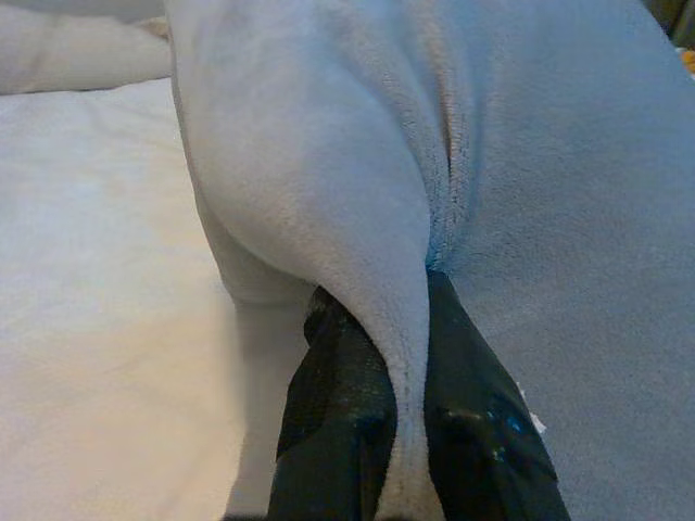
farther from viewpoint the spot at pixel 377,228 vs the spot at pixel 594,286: the spot at pixel 594,286
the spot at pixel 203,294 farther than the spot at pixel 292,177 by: 12.6 inches
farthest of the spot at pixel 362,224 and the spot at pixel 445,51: the spot at pixel 445,51
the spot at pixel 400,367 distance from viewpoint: 2.4 inches
